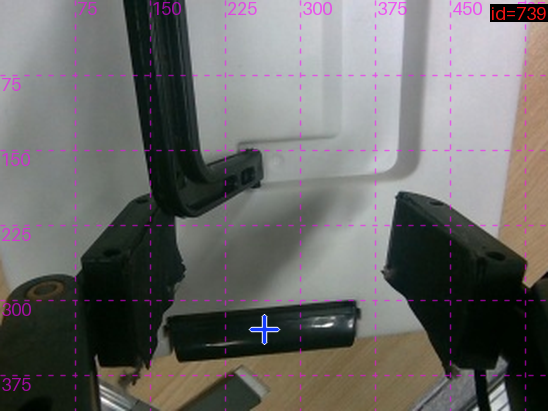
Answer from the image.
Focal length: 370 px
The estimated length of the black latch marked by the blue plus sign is 3 in.
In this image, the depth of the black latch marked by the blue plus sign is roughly 5 in.
